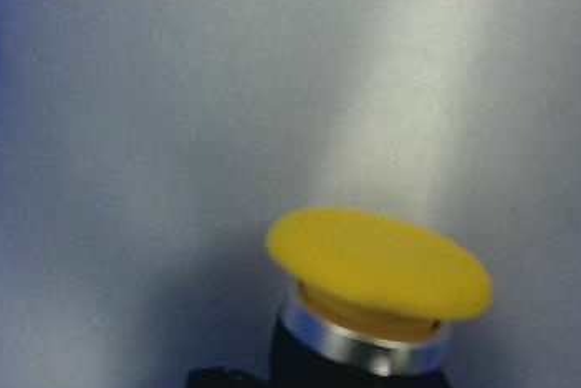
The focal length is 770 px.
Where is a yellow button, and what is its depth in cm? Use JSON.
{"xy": [384, 277], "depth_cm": 14.3}
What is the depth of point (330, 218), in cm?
16.0
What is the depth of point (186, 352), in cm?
17.4
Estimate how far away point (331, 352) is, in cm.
13.7
